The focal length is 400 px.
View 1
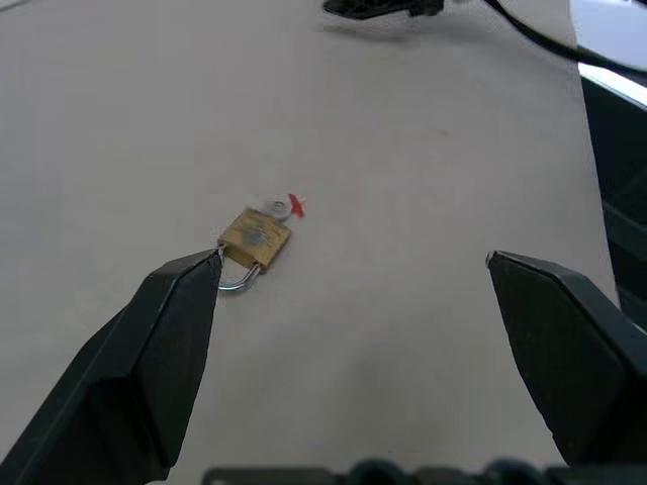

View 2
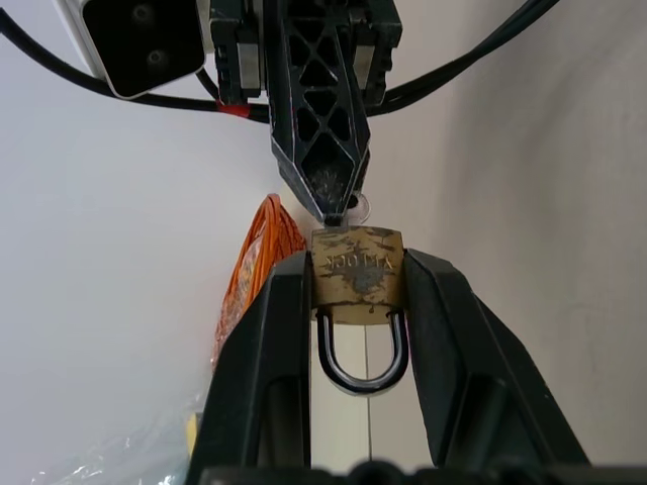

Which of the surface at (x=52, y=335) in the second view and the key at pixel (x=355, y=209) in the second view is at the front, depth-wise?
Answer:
The key at pixel (x=355, y=209) in the second view is closer to the camera.
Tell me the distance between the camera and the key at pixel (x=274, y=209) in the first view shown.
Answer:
0.20 m, roughly.
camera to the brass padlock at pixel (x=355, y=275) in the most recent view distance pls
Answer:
That's 0.09 m.
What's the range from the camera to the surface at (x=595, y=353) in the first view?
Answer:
I'd say 0.06 m.
